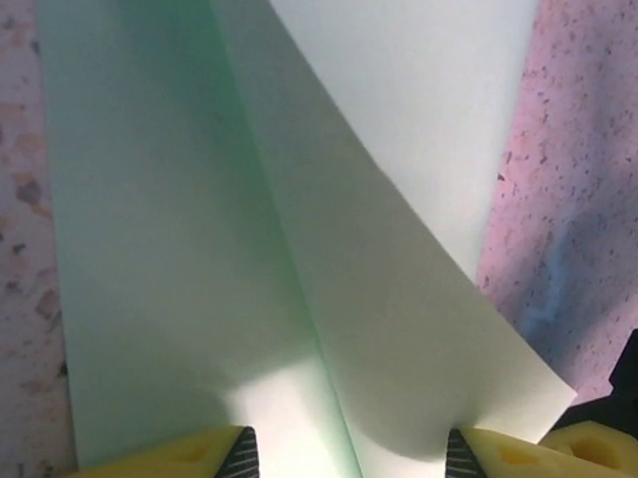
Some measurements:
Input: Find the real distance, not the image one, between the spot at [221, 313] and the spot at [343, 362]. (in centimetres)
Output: 2.8 cm
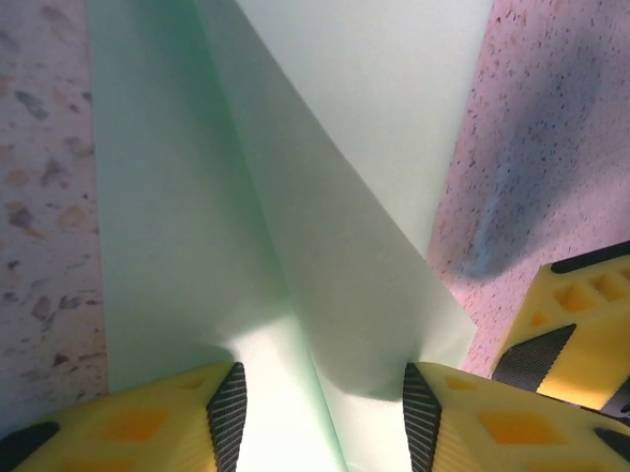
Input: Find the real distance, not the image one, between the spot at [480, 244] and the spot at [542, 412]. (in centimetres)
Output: 10.5 cm
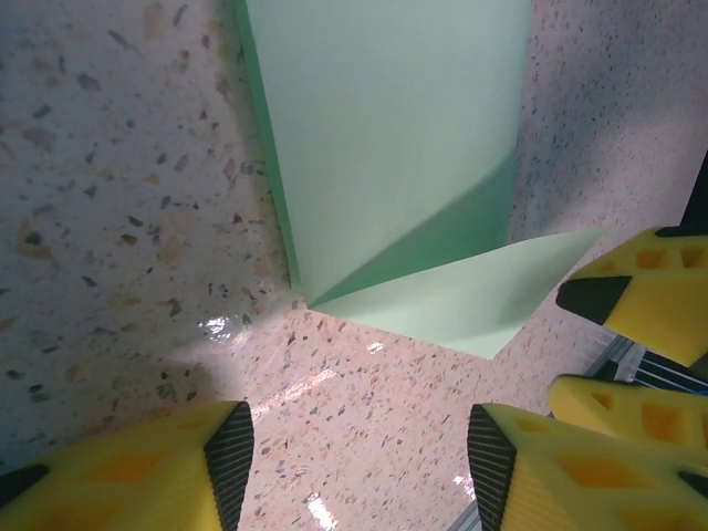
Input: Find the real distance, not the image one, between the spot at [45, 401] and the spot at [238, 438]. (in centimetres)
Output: 3.3 cm
